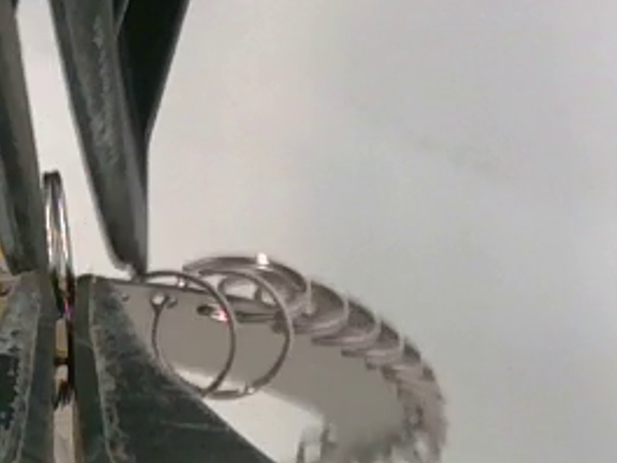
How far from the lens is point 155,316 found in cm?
17.4

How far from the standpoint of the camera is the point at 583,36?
0.614 m

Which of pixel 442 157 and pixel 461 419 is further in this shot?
pixel 442 157

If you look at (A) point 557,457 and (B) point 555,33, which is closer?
(A) point 557,457

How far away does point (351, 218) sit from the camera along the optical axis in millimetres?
534

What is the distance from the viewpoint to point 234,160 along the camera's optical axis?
1.745ft

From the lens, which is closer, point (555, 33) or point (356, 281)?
point (356, 281)

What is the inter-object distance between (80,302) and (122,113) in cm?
3.9

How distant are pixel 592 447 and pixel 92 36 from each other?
0.421 m

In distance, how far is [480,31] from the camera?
23.62 inches

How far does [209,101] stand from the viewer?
21.34 inches

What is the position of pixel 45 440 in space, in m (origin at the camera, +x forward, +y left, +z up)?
(0.084, 0.022, -0.018)

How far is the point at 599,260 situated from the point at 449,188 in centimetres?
8.1

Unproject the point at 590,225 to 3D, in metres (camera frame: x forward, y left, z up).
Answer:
(0.565, -0.140, 0.004)

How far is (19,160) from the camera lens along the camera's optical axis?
6.07 inches

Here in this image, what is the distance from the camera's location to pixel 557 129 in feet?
1.918

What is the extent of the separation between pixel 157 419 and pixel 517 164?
1.629 ft

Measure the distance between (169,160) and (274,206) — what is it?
2.33 inches

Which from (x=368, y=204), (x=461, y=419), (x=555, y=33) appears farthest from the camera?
(x=555, y=33)

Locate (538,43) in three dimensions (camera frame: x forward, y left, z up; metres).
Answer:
(0.606, -0.125, 0.107)

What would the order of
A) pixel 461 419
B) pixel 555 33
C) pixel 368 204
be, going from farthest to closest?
pixel 555 33
pixel 368 204
pixel 461 419

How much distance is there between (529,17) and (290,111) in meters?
0.157

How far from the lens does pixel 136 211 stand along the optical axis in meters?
0.158
